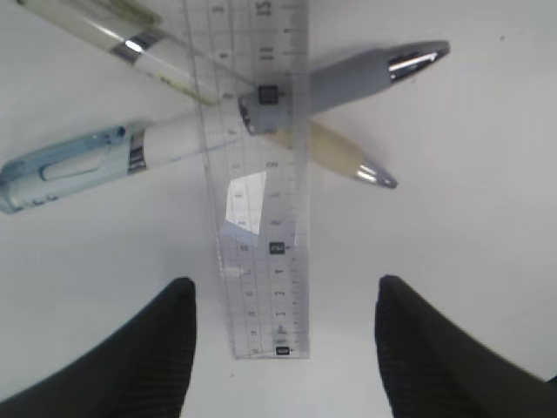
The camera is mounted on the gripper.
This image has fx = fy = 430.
Operator: Gripper frame: the ruler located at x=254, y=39's up/down offset from the tool axis? Tell me briefly.
Robot: The ruler is 2.8 in up.
Operator: How far does the hand need to go straight ahead to be even with the ruler? Tell me briefly.
Robot: About 0.4 in along the axis.
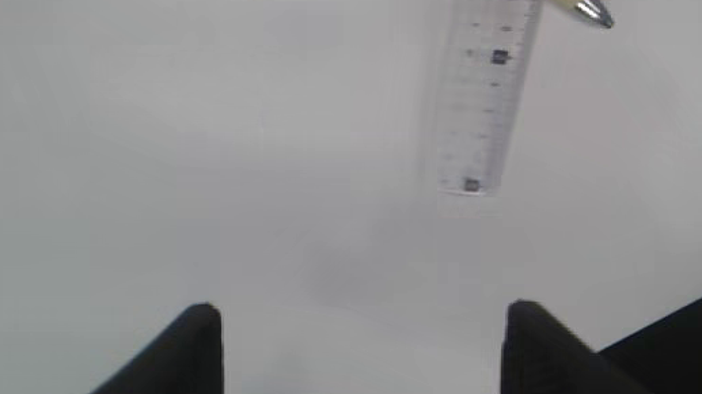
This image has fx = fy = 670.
Operator: Gripper frame: the ruler's up/down offset from the tool axis? Tell me briefly.
Robot: The ruler is 1.7 in up.
Operator: How far does the hand need to go straight ahead to be even with the ruler? Tell me briefly.
Robot: About 5.7 in along the axis.
